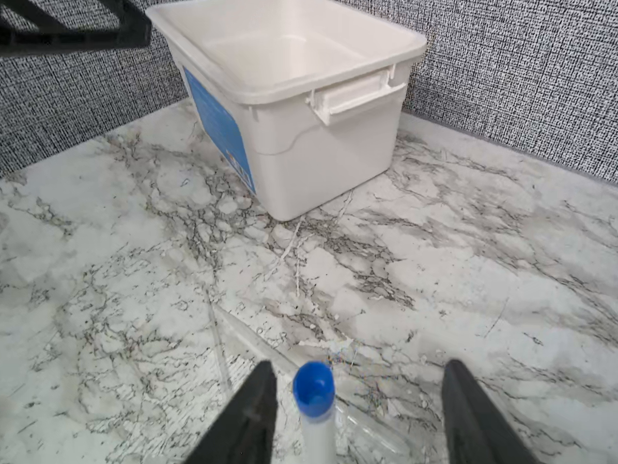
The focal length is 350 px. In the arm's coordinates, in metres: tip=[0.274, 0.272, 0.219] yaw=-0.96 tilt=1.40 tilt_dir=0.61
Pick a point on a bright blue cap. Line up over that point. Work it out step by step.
Bright blue cap: at (314, 389)
Spot straight below the gripper: below the image
Error right in the image ≈ -0.017 m
Error up in the image ≈ 0.016 m
Image right, in the arm's axes = (cos(yaw), sin(yaw)) = (cos(-0.96), sin(-0.96)) = (0.574, -0.819)
Image up, in the arm's axes = (-sin(yaw), cos(yaw)) = (0.819, 0.574)
Move = error right × image right + error up × image up = -0.017 × (0.574, -0.819) + 0.016 × (0.819, 0.574) = (0.003, 0.023) m
New position = tip + move = (0.274, 0.272) + (0.003, 0.023) = (0.277, 0.295) m
Distance to move = √(0.003² + 0.023²) = 0.023 m
Already lined up (within 0.02 m)? 0.023 ≥ 0.02, so no
